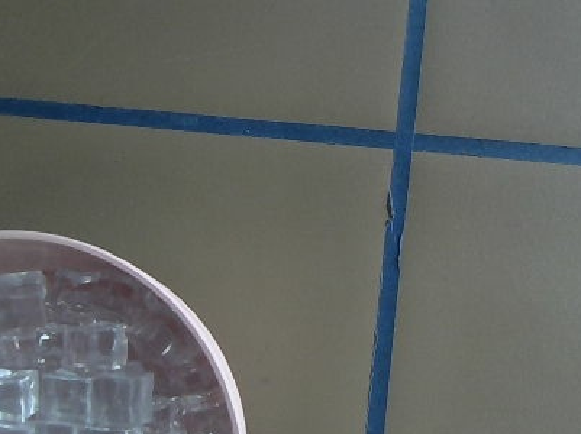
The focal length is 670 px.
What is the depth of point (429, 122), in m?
0.376
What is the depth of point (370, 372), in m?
0.371
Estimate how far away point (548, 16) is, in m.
0.375
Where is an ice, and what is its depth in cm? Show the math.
Location: (3, 397)
Endpoints: (4, 369), (4, 423)
Size in the image = 423 - 369 = 54 px
Real size ≈ 2.5 cm
Distance from the camera = focal length · real size / size in the image = 670 · 2.5 / 54 = 31.0 cm
